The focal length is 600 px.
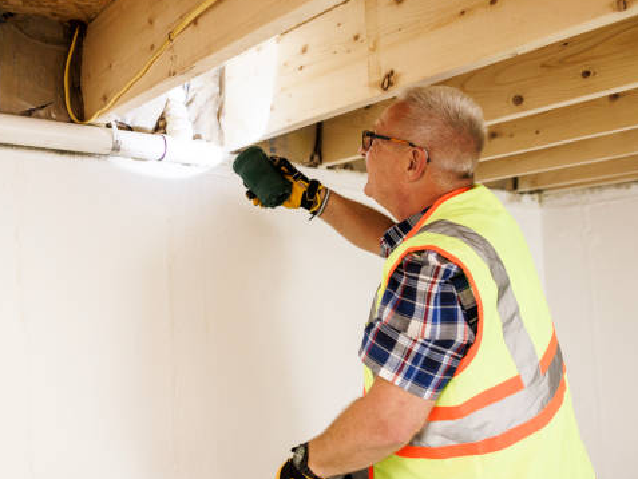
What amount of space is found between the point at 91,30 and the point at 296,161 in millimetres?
931

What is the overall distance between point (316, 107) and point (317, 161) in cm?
66

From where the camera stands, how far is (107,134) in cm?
182

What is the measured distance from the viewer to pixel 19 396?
167 cm

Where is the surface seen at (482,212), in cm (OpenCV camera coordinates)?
(37, -6, 138)

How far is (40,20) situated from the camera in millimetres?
1852

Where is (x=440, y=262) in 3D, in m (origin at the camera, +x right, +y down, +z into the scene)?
(0.24, 0.05, 1.21)

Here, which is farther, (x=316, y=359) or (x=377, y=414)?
(x=316, y=359)

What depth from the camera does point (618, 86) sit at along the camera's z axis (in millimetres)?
1787

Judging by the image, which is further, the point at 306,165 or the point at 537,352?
the point at 306,165

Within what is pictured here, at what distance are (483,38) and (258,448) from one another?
1590 millimetres

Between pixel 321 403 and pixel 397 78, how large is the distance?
4.59ft

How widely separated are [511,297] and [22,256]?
53.1 inches

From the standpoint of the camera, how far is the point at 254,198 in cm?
195

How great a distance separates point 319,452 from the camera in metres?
1.33

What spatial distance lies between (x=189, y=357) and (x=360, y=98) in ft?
3.41

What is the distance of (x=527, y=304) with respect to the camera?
52.6 inches

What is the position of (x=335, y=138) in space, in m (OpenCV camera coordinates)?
(0.06, -0.41, 2.46)

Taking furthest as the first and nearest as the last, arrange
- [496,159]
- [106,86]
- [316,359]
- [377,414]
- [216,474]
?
1. [496,159]
2. [316,359]
3. [216,474]
4. [106,86]
5. [377,414]

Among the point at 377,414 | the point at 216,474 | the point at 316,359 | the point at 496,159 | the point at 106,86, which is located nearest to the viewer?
the point at 377,414

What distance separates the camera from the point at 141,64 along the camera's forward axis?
1593 millimetres

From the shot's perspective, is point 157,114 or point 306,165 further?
point 306,165

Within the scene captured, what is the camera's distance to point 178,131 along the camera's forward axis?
2021 millimetres
